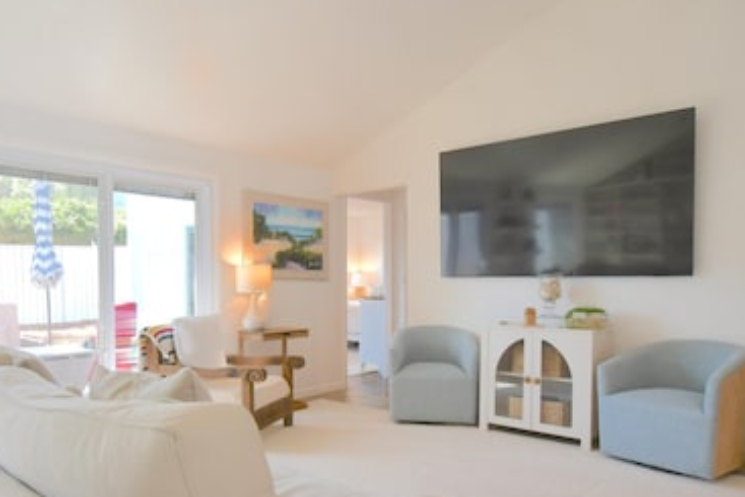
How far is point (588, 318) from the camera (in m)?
4.211
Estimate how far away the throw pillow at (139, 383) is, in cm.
185.5
